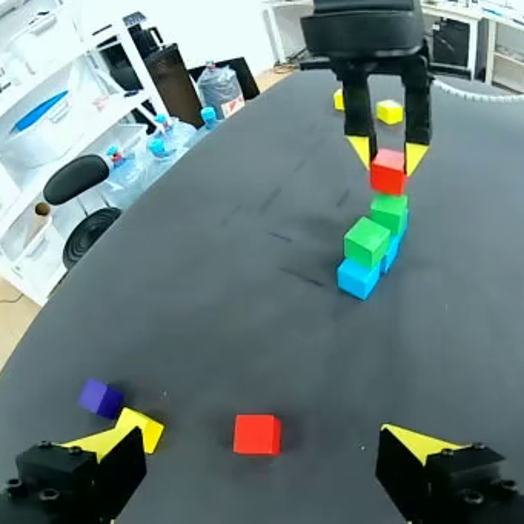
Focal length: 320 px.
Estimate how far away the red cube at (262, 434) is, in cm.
24.2
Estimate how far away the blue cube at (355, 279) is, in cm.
28.9
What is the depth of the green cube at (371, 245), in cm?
27.4
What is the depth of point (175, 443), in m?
0.27
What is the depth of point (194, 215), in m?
0.41
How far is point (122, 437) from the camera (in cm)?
9.2
